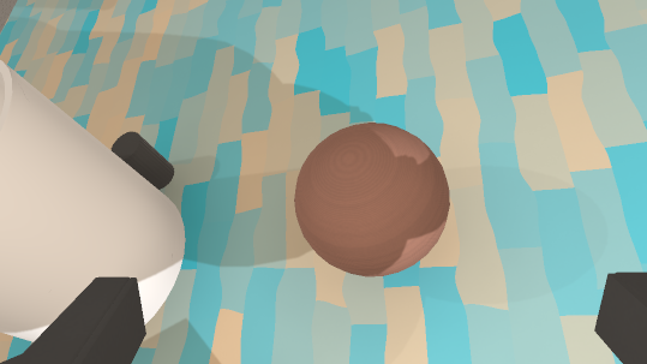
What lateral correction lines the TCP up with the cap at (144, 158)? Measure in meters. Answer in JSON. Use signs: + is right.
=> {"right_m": -0.097}
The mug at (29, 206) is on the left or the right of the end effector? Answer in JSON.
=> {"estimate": "left"}
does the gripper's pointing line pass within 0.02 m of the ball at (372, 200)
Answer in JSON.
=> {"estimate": true}
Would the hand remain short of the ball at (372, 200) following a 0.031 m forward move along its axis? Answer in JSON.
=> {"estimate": true}
